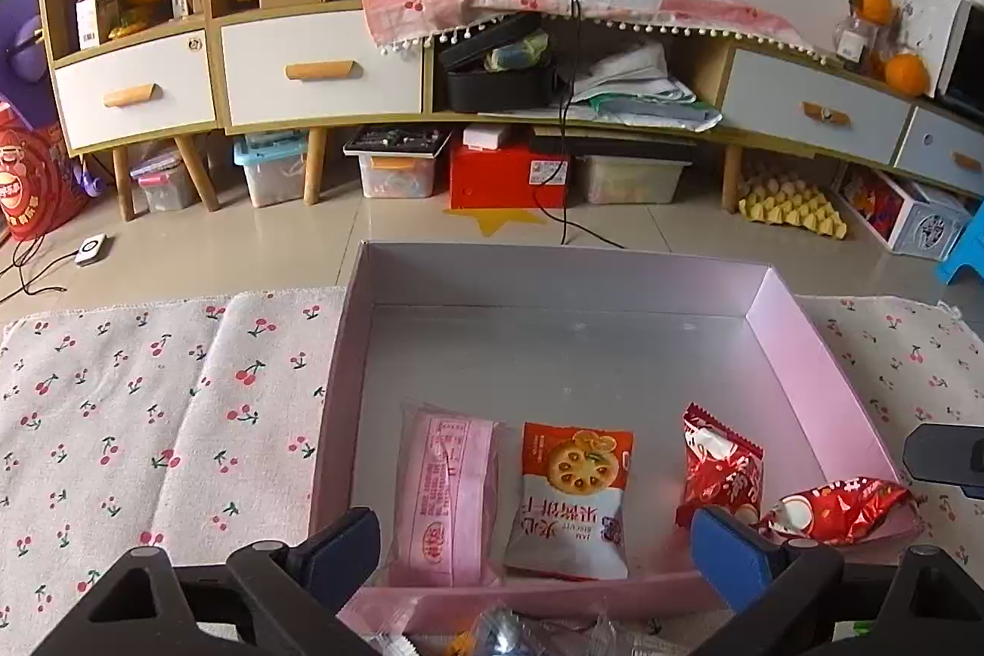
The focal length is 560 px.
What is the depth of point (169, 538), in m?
0.206
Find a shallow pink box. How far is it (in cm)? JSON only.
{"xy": [805, 354], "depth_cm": 29.7}
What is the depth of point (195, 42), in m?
0.709
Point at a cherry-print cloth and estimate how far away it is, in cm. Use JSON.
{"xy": [125, 414], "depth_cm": 24.7}
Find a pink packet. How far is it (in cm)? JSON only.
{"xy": [450, 497], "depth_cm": 20.5}
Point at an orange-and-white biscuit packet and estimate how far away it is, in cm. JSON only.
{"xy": [574, 501], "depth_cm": 22.8}
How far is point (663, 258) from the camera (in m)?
0.319
